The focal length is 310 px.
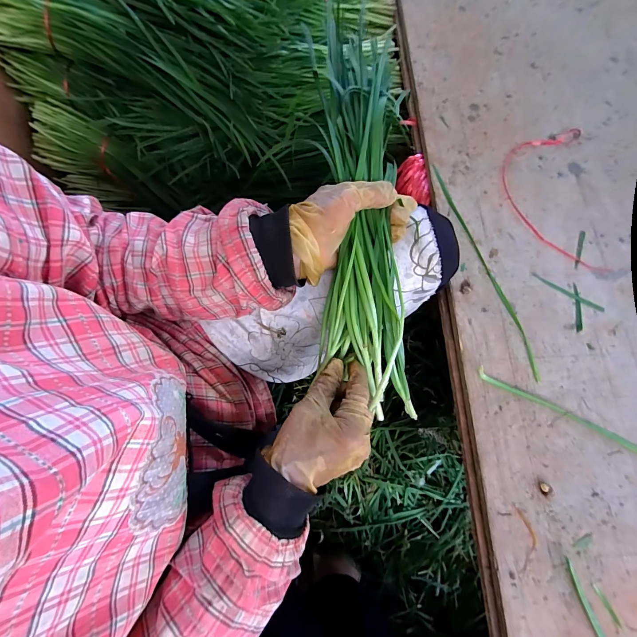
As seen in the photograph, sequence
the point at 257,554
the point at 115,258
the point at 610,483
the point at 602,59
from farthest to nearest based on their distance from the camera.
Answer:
the point at 602,59
the point at 610,483
the point at 115,258
the point at 257,554

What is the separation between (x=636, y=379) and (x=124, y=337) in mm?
524

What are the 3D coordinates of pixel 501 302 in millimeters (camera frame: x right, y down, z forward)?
(221, -19, 371)

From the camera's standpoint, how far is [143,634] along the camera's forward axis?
0.214 meters

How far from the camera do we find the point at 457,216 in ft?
1.309

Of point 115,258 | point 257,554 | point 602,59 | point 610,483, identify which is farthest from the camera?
point 602,59

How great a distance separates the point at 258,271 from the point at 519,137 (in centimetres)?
43.7

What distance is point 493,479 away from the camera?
1.039 feet

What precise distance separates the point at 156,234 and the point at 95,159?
0.416m

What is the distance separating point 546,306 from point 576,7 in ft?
1.844

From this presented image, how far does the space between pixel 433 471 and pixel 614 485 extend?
26.4cm

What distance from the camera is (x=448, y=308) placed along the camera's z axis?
384 mm

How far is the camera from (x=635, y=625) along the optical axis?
285 millimetres

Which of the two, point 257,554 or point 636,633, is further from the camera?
point 636,633

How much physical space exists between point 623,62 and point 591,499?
2.127ft

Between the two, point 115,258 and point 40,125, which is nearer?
point 115,258

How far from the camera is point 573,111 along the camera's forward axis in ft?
1.485

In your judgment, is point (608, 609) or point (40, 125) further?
point (40, 125)

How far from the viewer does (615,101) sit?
460mm

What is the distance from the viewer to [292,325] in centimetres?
34.6

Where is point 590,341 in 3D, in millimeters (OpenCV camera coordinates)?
(319, 27, 360)

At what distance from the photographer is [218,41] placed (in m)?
0.482

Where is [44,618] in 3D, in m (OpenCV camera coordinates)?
(-0.140, 0.153, 0.157)
